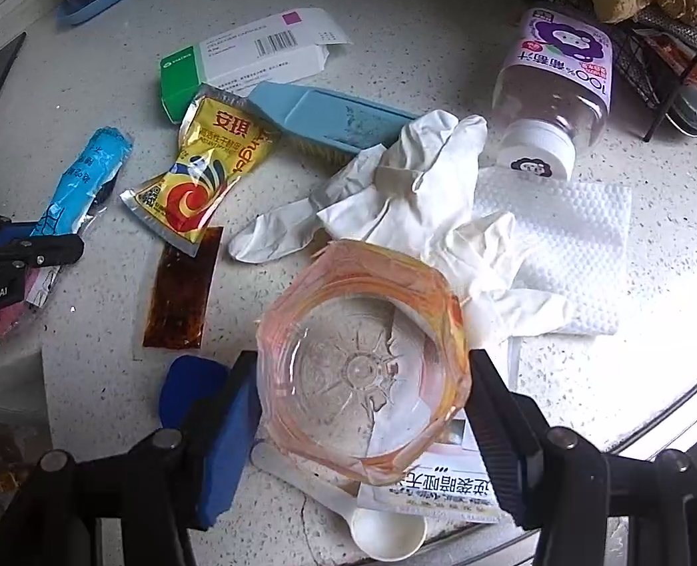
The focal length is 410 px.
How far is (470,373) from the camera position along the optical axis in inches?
3.88

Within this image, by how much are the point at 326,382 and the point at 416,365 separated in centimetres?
2.3

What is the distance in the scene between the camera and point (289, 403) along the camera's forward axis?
0.10 m

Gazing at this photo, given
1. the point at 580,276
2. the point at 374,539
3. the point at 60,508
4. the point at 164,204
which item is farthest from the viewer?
the point at 164,204

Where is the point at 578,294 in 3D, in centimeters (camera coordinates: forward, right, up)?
(16.3, 10.3, -0.7)

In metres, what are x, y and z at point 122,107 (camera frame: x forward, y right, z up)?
(0.263, -0.180, 0.134)

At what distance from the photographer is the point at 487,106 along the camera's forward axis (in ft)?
0.73

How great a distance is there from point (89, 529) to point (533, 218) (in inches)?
7.99

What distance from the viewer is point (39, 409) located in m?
0.19

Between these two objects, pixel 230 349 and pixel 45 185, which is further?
pixel 45 185

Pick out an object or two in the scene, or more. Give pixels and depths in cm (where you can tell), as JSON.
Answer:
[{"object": "purple juice bottle", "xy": [562, 86], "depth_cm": 16.6}, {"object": "clear orange plastic cup", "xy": [362, 365]}, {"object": "white paper towel", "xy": [568, 225], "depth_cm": 17.5}]

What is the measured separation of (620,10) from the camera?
150 mm

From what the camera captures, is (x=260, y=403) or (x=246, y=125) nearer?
(x=260, y=403)

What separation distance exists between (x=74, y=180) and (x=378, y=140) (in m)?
0.17

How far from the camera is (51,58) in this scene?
1.059 feet

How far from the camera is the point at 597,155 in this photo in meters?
0.20

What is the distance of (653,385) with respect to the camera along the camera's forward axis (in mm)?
157

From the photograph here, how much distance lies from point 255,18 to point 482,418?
33.6 cm
